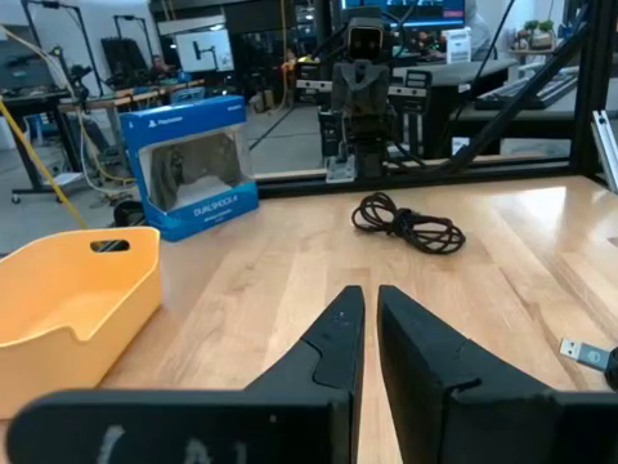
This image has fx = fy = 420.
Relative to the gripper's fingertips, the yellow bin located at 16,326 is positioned 31.5 cm left, 16.3 cm down and 24.7 cm forward.
